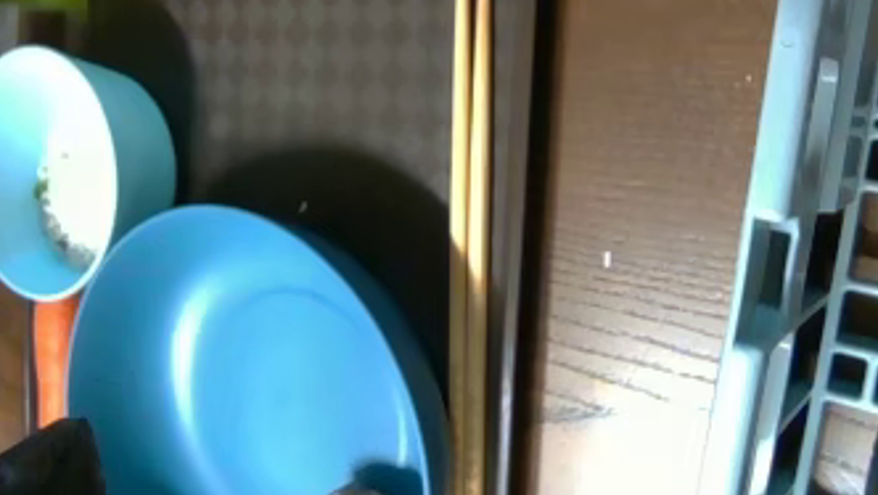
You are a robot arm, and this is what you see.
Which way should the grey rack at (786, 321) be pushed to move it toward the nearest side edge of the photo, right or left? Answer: right
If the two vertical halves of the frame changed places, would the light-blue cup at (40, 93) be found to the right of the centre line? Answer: yes
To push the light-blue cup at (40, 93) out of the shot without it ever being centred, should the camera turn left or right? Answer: right
